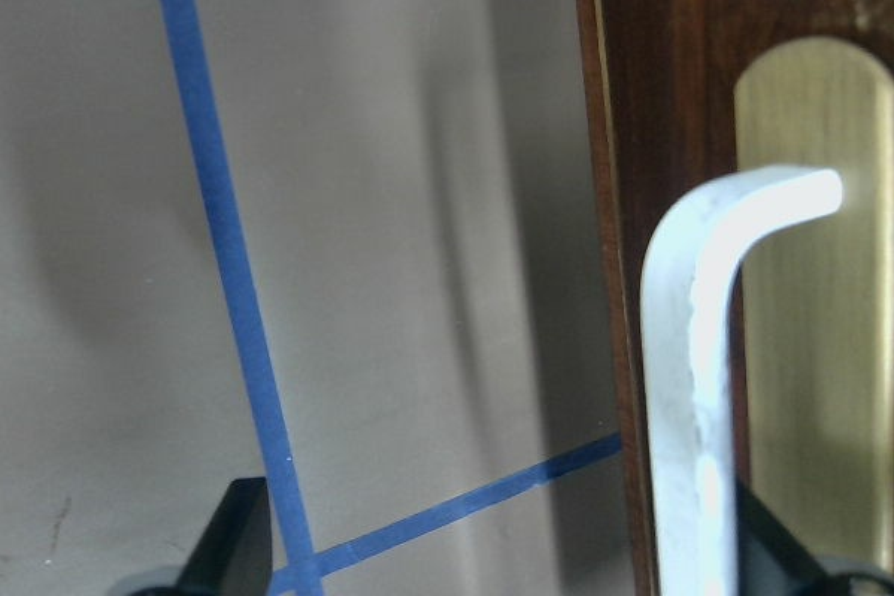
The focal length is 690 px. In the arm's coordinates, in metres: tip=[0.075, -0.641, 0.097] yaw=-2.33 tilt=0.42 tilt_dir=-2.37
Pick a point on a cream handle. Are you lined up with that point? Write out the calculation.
Cream handle: at (687, 372)
Spot straight below the gripper: (344, 368)
Error right in the picture ≈ 0.021 m
Error up in the picture ≈ 0.037 m
Picture right, in the arm's axes = (cos(yaw), sin(yaw)) = (cos(-2.33), sin(-2.33)) = (-0.688, -0.725)
Picture up, in the arm's axes = (-sin(yaw), cos(yaw)) = (0.725, -0.688)
Move = error right × picture right + error up × picture up = 0.021 × (-0.688, -0.725) + 0.037 × (0.725, -0.688) = (0.012, -0.041) m
Target = tip + move = (0.075, -0.641) + (0.012, -0.041) = (0.087, -0.682) m
Distance to move = √(0.012² + (-0.041)²) = 0.043 m
Lined up (within 0.02 m)? 0.043 ≥ 0.02, so no
